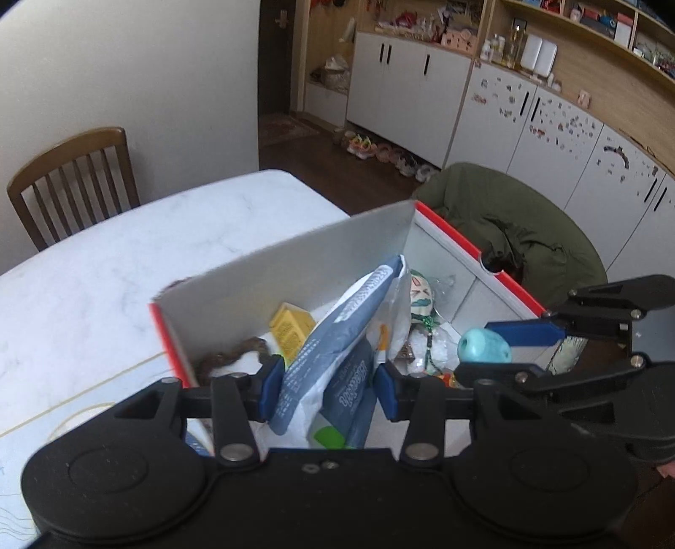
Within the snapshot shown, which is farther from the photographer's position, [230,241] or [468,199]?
[468,199]

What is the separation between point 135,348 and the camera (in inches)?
11.39

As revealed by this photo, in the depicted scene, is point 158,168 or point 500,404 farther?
point 158,168

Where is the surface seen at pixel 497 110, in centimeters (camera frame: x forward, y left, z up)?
(136.7, -92.6, 99.5)

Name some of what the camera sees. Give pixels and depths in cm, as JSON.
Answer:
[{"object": "blue-and-white plastic packet", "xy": [338, 338], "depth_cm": 11.3}, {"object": "white marble table", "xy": [127, 254], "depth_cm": 37.8}]

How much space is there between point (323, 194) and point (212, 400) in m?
1.888

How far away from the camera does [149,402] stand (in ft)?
0.259

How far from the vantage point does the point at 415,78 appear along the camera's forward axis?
1.662m

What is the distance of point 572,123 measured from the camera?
1.058 m

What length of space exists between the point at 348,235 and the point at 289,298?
0.275 ft

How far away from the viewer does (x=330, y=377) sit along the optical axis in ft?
0.349

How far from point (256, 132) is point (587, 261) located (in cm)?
125.0

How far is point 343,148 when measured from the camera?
2350 mm

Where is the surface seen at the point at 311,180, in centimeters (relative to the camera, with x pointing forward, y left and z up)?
(196.1, 12.6, 69.9)

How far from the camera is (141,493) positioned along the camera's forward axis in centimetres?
4.0

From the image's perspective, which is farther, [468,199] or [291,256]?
[468,199]

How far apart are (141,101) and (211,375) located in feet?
3.396

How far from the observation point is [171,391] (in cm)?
8.7
